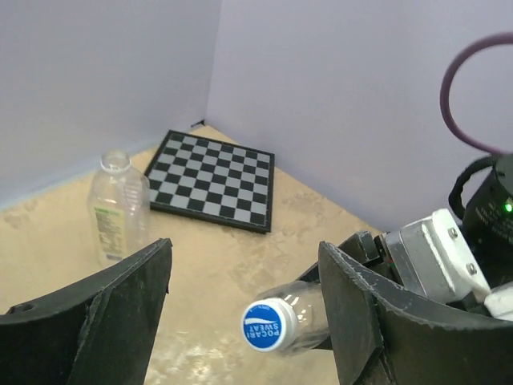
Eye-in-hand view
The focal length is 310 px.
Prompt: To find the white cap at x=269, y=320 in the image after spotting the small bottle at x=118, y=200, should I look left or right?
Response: right

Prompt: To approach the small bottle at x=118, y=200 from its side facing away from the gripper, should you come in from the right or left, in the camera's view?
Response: left

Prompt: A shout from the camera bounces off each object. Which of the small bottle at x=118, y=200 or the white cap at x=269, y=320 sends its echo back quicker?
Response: the white cap

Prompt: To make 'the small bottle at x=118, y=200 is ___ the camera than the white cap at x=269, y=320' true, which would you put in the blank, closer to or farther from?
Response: farther from

